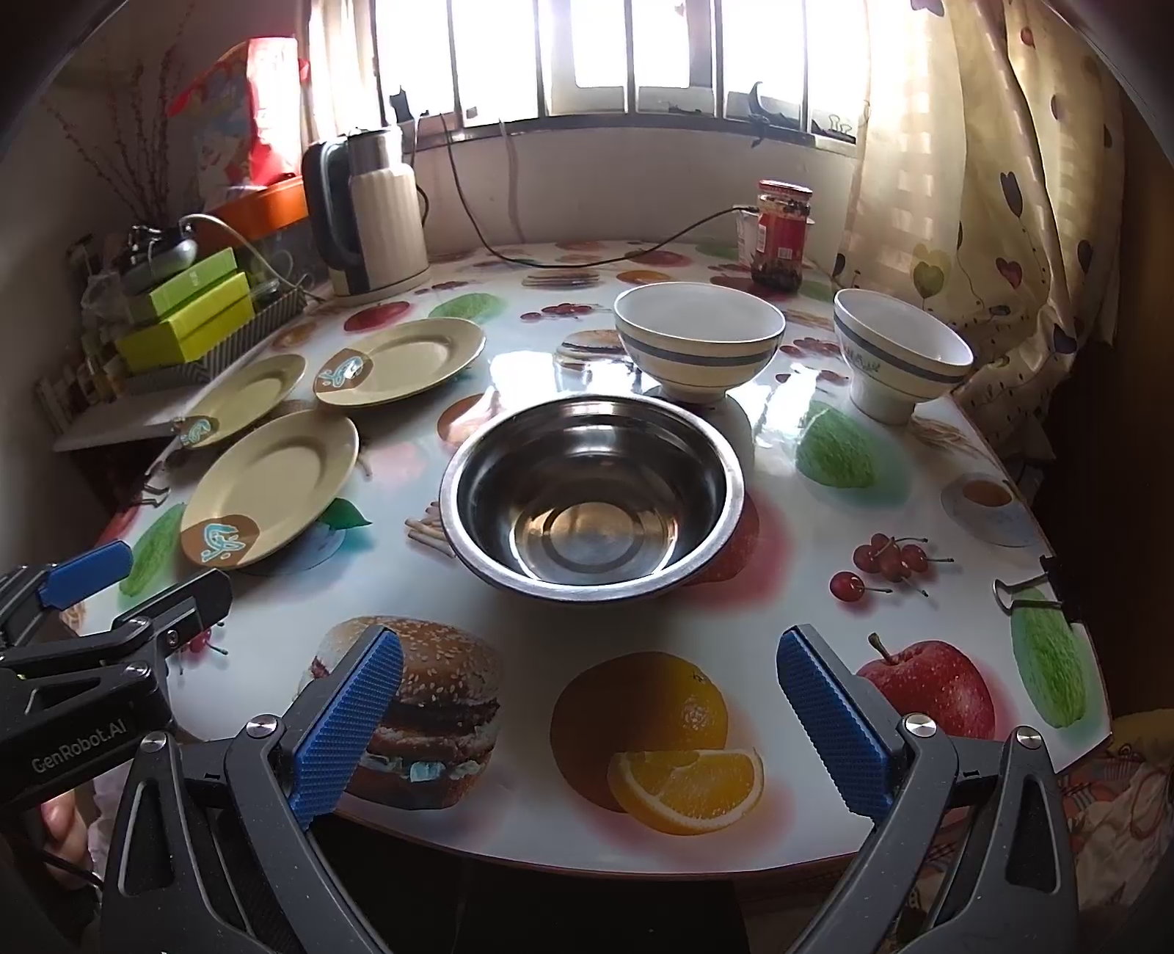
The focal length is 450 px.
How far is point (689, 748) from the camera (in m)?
0.141
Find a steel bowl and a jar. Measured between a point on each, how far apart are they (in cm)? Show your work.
Steel bowl: pixel (593, 500), depth ~ 22.9 cm
Jar: pixel (782, 235), depth ~ 41.8 cm
Gap across the image ~ 37.3 cm
Depth gap = 41.8 - 22.9 = 18.9 cm
Straight-line distance = sqrt(gap across the image**2 + depth gap**2) = sqrt(37.3**2 + 18.9**2) = 41.8 cm
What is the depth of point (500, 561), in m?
0.190
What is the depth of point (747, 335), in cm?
28.0
